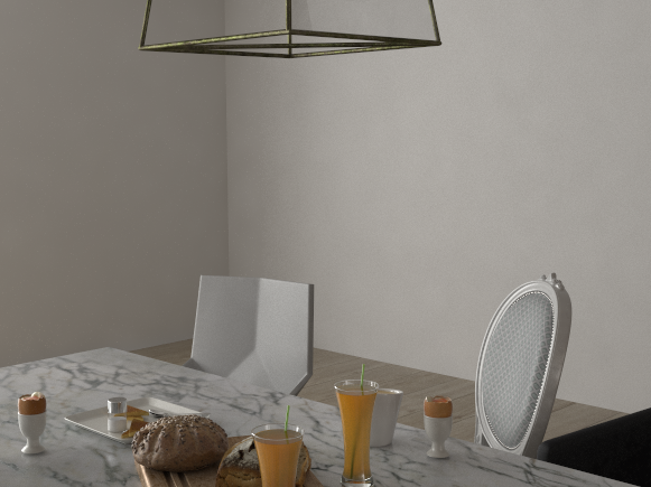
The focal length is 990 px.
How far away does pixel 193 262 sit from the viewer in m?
5.45

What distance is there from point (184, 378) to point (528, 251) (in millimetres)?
2359

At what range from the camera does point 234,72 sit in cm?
546

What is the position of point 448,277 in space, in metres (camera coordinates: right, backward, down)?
(0.56, -4.60, 0.15)

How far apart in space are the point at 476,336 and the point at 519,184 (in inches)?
28.5

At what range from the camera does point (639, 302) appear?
3979mm

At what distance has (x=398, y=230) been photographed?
477cm

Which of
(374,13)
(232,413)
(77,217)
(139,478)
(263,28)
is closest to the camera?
(374,13)

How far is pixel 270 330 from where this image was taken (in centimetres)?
271

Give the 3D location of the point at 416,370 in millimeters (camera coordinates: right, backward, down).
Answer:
(424, -4756, 593)

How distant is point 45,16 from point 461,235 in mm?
2225

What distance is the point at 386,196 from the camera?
480cm

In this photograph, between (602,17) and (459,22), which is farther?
(459,22)

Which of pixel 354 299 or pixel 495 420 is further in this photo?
pixel 354 299

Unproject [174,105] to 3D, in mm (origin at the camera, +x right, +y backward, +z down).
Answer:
(-812, -5266, -739)

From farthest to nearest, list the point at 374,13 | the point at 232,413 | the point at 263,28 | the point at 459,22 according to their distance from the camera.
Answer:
the point at 263,28 → the point at 459,22 → the point at 232,413 → the point at 374,13

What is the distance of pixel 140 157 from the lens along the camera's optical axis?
202 inches

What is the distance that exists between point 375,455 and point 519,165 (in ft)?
8.93

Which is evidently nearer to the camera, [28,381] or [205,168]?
[28,381]

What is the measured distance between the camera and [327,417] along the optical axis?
1.98 meters

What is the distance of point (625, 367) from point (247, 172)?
2324 millimetres

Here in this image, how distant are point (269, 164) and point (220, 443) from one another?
150 inches

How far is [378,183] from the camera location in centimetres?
483
